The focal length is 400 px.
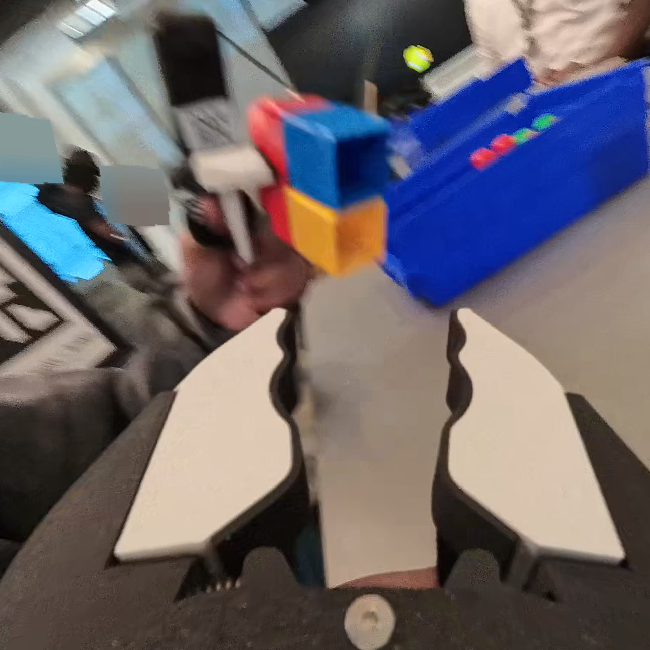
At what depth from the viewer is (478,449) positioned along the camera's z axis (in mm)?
73

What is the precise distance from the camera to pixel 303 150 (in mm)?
181

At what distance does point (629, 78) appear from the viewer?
0.366m

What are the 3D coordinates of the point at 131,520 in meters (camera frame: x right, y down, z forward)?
(-0.030, 0.032, 0.068)

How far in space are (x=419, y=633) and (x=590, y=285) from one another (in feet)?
1.103

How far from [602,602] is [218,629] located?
5.0cm

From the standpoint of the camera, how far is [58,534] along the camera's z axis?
0.219 ft

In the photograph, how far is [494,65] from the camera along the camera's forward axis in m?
1.413

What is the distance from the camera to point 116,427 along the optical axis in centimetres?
41.3

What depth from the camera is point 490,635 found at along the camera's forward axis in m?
0.044

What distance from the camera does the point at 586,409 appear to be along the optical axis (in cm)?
7.9

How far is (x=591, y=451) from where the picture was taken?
0.070 meters

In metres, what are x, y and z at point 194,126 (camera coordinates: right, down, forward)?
(-0.089, -0.141, 0.313)

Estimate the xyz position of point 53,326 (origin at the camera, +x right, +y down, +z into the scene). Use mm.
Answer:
(-405, 6, 680)
